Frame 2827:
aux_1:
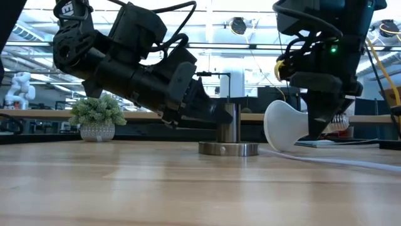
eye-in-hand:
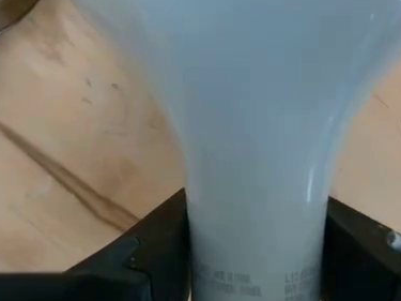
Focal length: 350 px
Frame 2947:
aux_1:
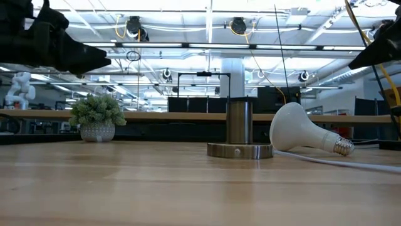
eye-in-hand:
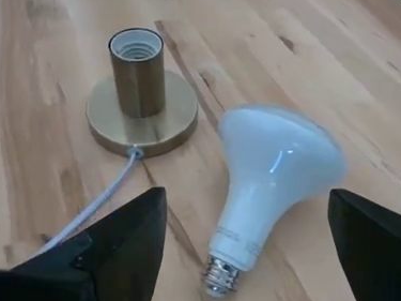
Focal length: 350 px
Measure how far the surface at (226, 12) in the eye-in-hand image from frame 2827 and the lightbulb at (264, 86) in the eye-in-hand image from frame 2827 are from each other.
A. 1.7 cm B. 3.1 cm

A.

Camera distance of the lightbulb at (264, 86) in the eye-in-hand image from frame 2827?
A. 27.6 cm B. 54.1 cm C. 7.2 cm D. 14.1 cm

C.

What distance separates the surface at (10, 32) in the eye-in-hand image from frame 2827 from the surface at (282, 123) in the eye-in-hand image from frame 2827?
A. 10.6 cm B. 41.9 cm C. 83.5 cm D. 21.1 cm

A.

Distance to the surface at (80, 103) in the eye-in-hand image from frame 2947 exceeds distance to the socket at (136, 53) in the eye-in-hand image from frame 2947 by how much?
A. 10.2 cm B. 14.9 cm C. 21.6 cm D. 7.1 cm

D.

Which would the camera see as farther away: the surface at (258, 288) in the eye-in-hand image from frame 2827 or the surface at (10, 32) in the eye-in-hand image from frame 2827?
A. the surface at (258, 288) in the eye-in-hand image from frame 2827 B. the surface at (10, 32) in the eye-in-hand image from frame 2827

B.

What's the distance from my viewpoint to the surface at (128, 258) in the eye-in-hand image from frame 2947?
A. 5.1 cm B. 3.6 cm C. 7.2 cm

C.

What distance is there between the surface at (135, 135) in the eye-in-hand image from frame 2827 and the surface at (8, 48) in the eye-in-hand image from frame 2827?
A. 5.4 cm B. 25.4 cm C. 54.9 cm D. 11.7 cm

A.

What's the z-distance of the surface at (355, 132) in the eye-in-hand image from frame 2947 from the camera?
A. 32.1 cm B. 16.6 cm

A.

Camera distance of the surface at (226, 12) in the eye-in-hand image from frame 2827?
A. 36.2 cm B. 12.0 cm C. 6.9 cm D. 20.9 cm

C.

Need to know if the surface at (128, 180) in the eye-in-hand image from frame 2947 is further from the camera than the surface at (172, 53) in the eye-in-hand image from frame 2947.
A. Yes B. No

B.

